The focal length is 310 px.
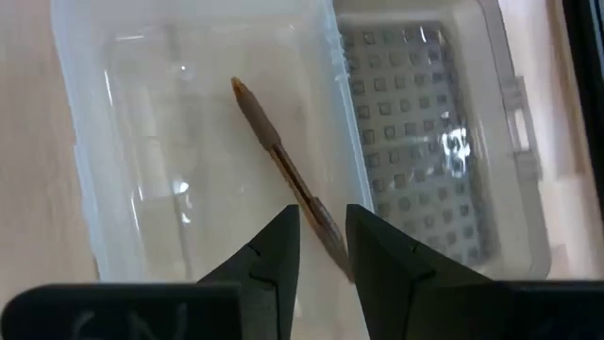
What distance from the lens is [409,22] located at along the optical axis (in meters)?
0.23

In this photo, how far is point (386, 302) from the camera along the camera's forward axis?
0.242 feet

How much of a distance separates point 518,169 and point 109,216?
274 mm

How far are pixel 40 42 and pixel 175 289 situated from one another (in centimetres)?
19.2

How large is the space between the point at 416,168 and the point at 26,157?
235mm

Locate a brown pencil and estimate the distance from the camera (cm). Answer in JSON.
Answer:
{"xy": [278, 161], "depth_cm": 19.5}

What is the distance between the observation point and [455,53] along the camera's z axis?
0.784ft

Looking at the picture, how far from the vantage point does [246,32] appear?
0.629 ft

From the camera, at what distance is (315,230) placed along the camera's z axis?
0.20 meters

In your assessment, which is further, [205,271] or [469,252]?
[469,252]

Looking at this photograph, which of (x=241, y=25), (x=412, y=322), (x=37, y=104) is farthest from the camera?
(x=241, y=25)

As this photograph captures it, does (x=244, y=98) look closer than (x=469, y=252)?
Yes

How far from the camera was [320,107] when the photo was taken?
0.20 metres

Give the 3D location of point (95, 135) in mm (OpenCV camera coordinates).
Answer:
(-111, -19, 163)

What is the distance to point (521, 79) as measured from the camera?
0.22 meters

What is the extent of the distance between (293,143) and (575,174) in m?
0.27

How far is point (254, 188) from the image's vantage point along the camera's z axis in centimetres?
19.0

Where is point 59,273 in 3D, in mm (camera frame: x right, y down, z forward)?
(-124, 53, 156)
